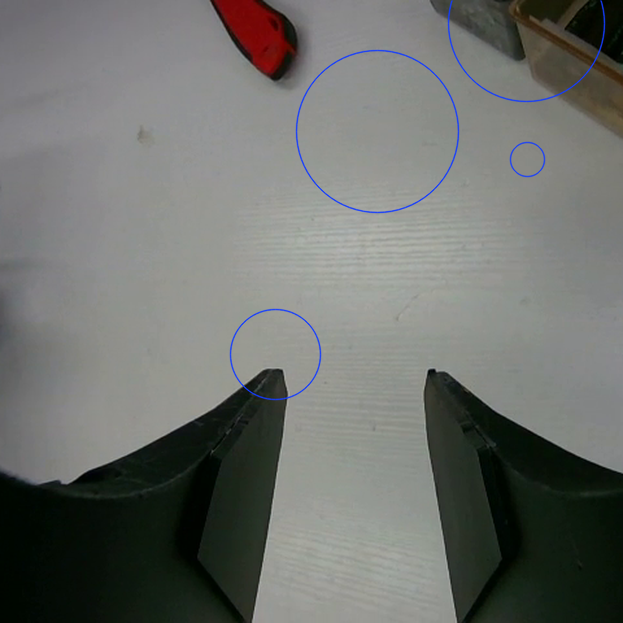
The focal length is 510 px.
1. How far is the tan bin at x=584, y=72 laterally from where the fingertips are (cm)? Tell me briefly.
Something like 10.7 cm to the right.
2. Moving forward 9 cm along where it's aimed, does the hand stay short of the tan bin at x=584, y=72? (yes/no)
yes
